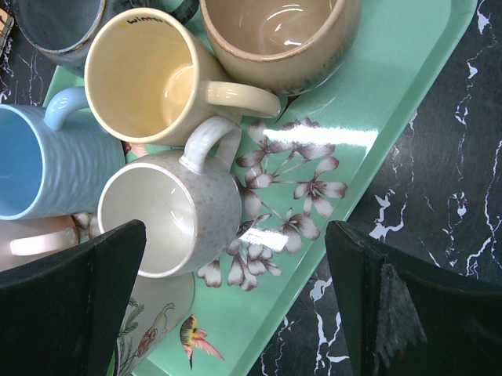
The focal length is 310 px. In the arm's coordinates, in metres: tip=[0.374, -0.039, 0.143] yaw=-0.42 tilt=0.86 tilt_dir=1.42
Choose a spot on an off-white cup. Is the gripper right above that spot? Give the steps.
Off-white cup: at (155, 82)
Spot straight below the gripper: (280, 202)
Error right in the picture ~ -0.099 m
Error up in the picture ~ 0.101 m
Picture right, in the arm's axes = (cos(yaw), sin(yaw)) = (cos(-0.42), sin(-0.42)) = (0.913, -0.408)
Picture up, in the arm's axes = (-sin(yaw), cos(yaw)) = (0.408, 0.913)
Move = error right * picture right + error up * picture up = -0.099 * (0.913, -0.408) + 0.101 * (0.408, 0.913) = (-0.049, 0.133) m
Goal = tip + move = (0.374, -0.039) + (-0.049, 0.133) = (0.325, 0.094) m
Distance to move = sqrt((-0.049)**2 + 0.133**2) = 0.142 m
Lined up (within 0.02 m)? 0.142 >= 0.02, so no
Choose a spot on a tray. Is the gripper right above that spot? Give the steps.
Tray: at (361, 110)
Spot straight below the gripper: (280, 202)
Error right in the picture ~ 0.066 m
Error up in the picture ~ 0.076 m
Picture right, in the arm's axes = (cos(yaw), sin(yaw)) = (cos(-0.42), sin(-0.42)) = (0.913, -0.408)
Picture up, in the arm's axes = (-sin(yaw), cos(yaw)) = (0.408, 0.913)
Move = error right * picture right + error up * picture up = 0.066 * (0.913, -0.408) + 0.076 * (0.408, 0.913) = (0.091, 0.042) m
Goal = tip + move = (0.374, -0.039) + (0.091, 0.042) = (0.465, 0.003) m
Distance to move = sqrt(0.091**2 + 0.042**2) = 0.100 m
Lined up (within 0.02 m)? 0.100 >= 0.02, so no
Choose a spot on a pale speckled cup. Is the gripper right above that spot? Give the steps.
Pale speckled cup: at (178, 218)
Spot straight below the gripper: (280, 202)
Error right in the picture ~ -0.093 m
Error up in the picture ~ -0.017 m
Picture right, in the arm's axes = (cos(yaw), sin(yaw)) = (cos(-0.42), sin(-0.42)) = (0.913, -0.408)
Picture up, in the arm's axes = (-sin(yaw), cos(yaw)) = (0.408, 0.913)
Move = error right * picture right + error up * picture up = -0.093 * (0.913, -0.408) + (-0.017) * (0.408, 0.913) = (-0.092, 0.022) m
Goal = tip + move = (0.374, -0.039) + (-0.092, 0.022) = (0.282, -0.017) m
Distance to move = sqrt((-0.092)**2 + 0.022**2) = 0.095 m
Lined up (within 0.02 m)? 0.095 >= 0.02, so no
